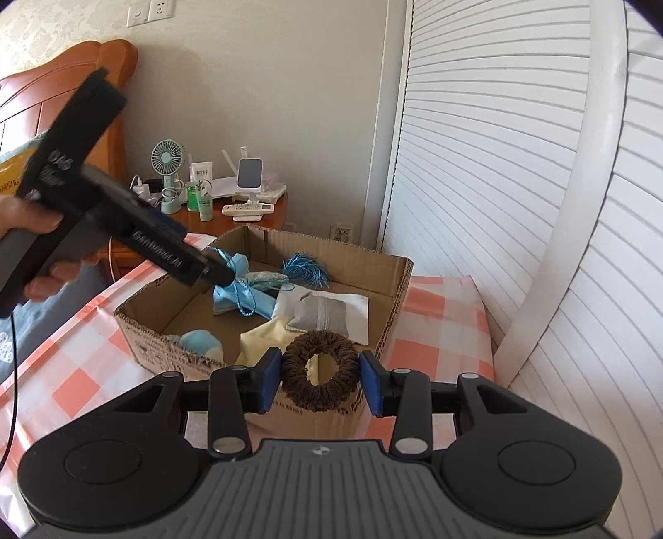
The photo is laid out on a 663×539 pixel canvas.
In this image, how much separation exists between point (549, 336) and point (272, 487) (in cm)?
33.5

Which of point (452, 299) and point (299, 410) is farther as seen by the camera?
point (452, 299)

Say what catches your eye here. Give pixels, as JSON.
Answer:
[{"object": "brown ruffled fabric scrunchie", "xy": [320, 376]}]

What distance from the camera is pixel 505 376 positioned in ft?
1.077

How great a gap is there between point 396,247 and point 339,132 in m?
0.413

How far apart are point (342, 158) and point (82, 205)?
0.935 metres

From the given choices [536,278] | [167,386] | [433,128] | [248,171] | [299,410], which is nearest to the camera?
[167,386]

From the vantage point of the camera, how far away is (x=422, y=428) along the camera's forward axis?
6.3 cm

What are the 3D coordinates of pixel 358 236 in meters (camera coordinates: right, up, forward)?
(0.140, 0.178, 1.132)

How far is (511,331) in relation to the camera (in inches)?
12.80

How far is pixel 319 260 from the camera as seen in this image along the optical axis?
0.439 meters

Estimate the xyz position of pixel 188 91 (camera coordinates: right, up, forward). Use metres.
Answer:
(-0.425, 0.618, 0.784)

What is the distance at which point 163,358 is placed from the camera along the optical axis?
0.849 feet

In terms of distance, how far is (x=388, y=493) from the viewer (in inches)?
1.66

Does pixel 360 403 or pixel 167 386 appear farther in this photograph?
pixel 360 403

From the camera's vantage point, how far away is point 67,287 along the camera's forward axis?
1.792 feet

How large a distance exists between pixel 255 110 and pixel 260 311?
0.787m

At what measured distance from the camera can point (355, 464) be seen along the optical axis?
51 mm
